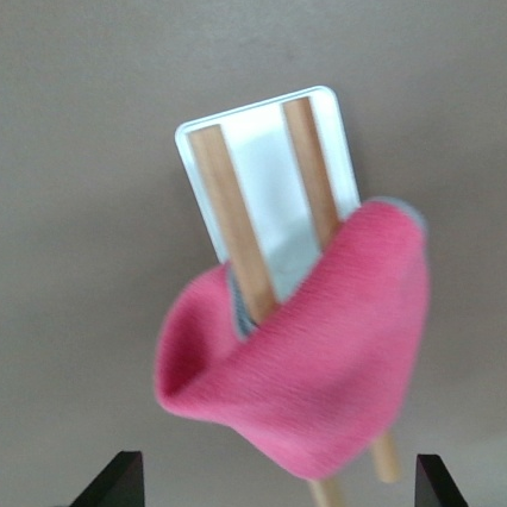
Question: Estimate the left/right move needed to align the gripper with the magenta-pink cloth at column 315, row 381. (in m)
Answer: right 0.013 m

Question: What is the remaining forward travel for the fingers to reach the magenta-pink cloth at column 315, row 381, in m?
Answer: roughly 0.054 m

Question: What vertical correction in the tool frame aligns the tool tip with the magenta-pink cloth at column 315, row 381, in m?
Answer: up 0.014 m

